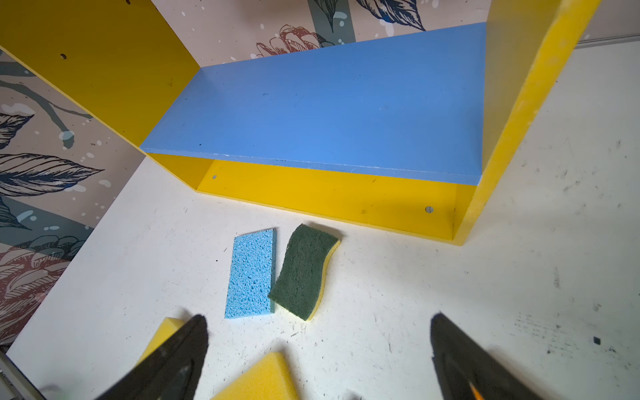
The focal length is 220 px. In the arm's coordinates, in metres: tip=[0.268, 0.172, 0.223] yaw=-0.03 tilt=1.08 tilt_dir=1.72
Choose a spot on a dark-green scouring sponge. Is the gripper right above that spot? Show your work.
Dark-green scouring sponge: at (298, 288)
Spot straight below the gripper: (373, 348)
Gap right in the picture ~ -0.090 m
Gap up in the picture ~ 0.062 m
Picture right, in the arm's axes = (cos(yaw), sin(yaw)) = (cos(-0.03), sin(-0.03)) = (1.000, -0.030)
Picture up, in the arm's axes = (-sin(yaw), cos(yaw)) = (0.030, 1.000)
Move = gap right * picture right + gap up * picture up = -0.090 * (1.000, -0.030) + 0.062 * (0.030, 1.000) = (-0.088, 0.065) m
New position = tip + move = (0.268, 0.172) + (-0.088, 0.065) = (0.180, 0.237) m
Length of the move = sqrt((-0.088)**2 + 0.065**2) = 0.109 m
Lined up (within 0.02 m)? 0.109 >= 0.02, so no
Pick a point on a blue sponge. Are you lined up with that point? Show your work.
Blue sponge: at (254, 246)
Spot straight below the gripper: (373, 348)
Gap right in the picture ~ -0.175 m
Gap up in the picture ~ 0.131 m
Picture right, in the arm's axes = (cos(yaw), sin(yaw)) = (cos(-0.03), sin(-0.03)) = (1.000, -0.030)
Picture up, in the arm's axes = (-sin(yaw), cos(yaw)) = (0.030, 1.000)
Move = gap right * picture right + gap up * picture up = -0.175 * (1.000, -0.030) + 0.131 * (0.030, 1.000) = (-0.171, 0.136) m
New position = tip + move = (0.268, 0.172) + (-0.171, 0.136) = (0.097, 0.308) m
Length of the move = sqrt((-0.171)**2 + 0.136**2) = 0.218 m
Lined up (within 0.02 m)? 0.218 >= 0.02, so no
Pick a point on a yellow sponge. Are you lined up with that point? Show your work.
Yellow sponge: at (265, 382)
Spot straight below the gripper: (373, 348)
Gap right in the picture ~ -0.125 m
Gap up in the picture ~ -0.034 m
Picture right, in the arm's axes = (cos(yaw), sin(yaw)) = (cos(-0.03), sin(-0.03)) = (1.000, -0.030)
Picture up, in the arm's axes = (-sin(yaw), cos(yaw)) = (0.030, 1.000)
Move = gap right * picture right + gap up * picture up = -0.125 * (1.000, -0.030) + (-0.034) * (0.030, 1.000) = (-0.126, -0.030) m
New position = tip + move = (0.268, 0.172) + (-0.126, -0.030) = (0.142, 0.142) m
Length of the move = sqrt((-0.126)**2 + (-0.030)**2) = 0.130 m
Lined up (within 0.02 m)? 0.130 >= 0.02, so no
